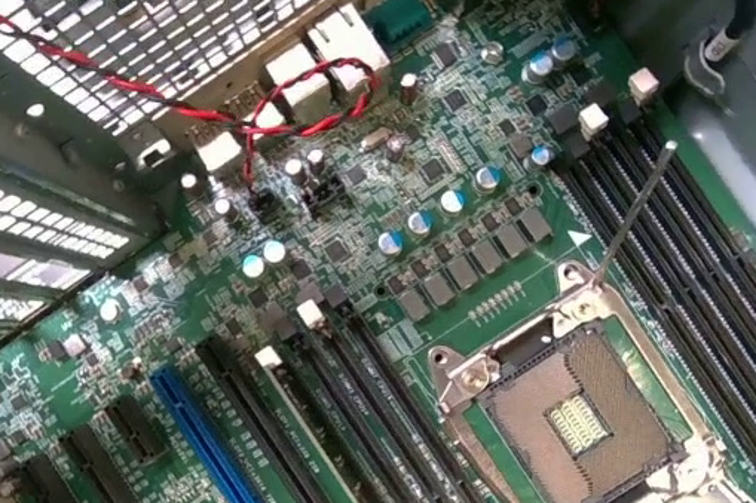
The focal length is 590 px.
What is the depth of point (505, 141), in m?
0.213
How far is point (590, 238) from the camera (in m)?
0.211
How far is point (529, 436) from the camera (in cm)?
21.1
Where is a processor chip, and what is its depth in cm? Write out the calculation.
Pixel: (572, 414)
Endpoints: (535, 358), (624, 491)
Apparent span = √((624 − 535)² + (491 − 358)²) = 160 px
Physical span ≈ 5.7 cm
Depth = focal length × physical span ÷ apparent span = 590 × 5.7 ÷ 160 = 21.0 cm
